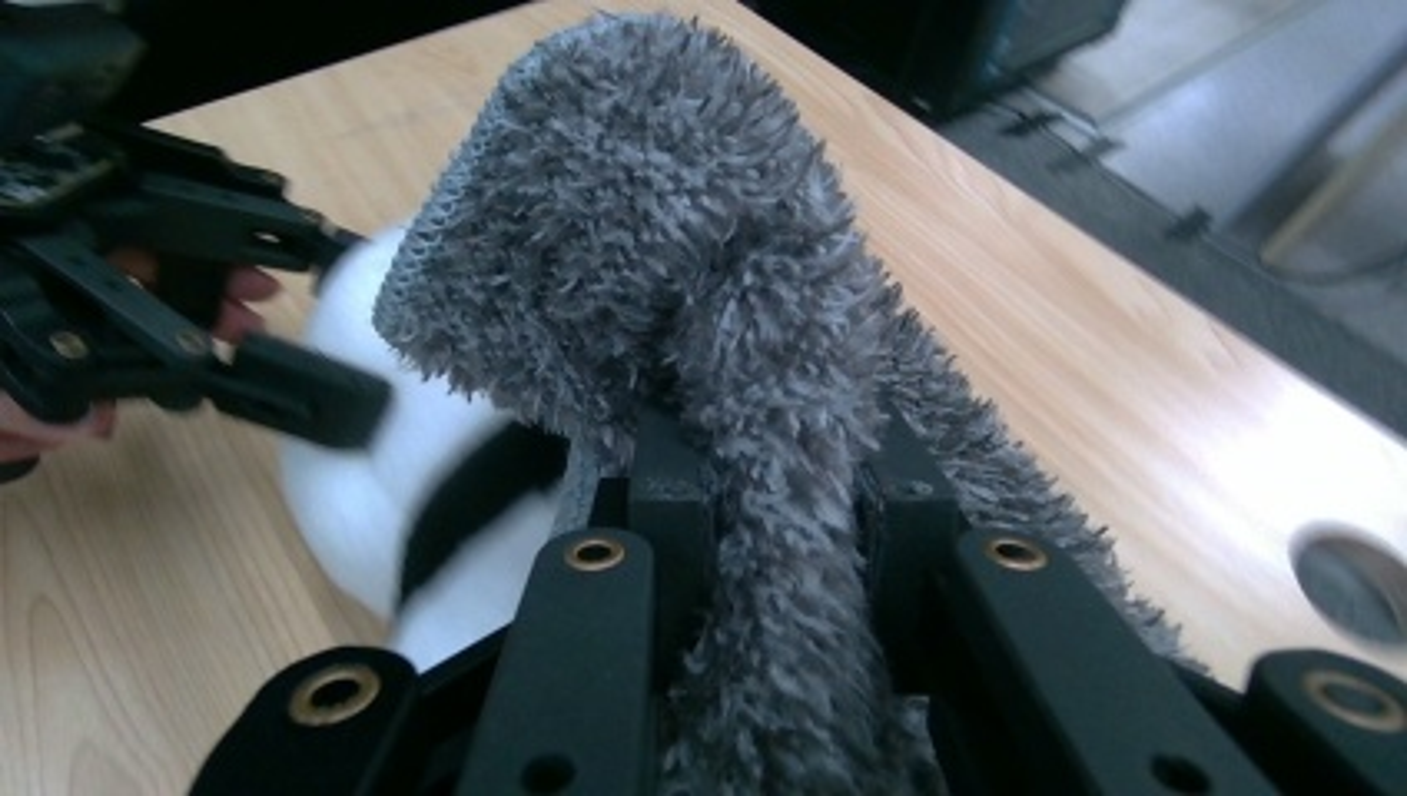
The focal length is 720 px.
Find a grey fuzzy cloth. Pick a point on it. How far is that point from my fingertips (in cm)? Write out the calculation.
Where the fingertips would meet: at (758, 453), depth ≈ 11.2 cm
Grey fuzzy cloth: at (632, 266), depth ≈ 9.0 cm
Forward = object depth - fingertip depth = 9.0 - 11.2 = -2.2 cm
Right of the fingertips ≈ -1.8 cm
Down from the fingertips ≈ -2.5 cm
Distance = √(forward² + right² + down²) = √((-2.2)² + (-1.8)² + (-2.5)²) = 3.8 cm
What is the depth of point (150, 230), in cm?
20.9
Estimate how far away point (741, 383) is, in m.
0.09
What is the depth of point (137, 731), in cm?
22.5
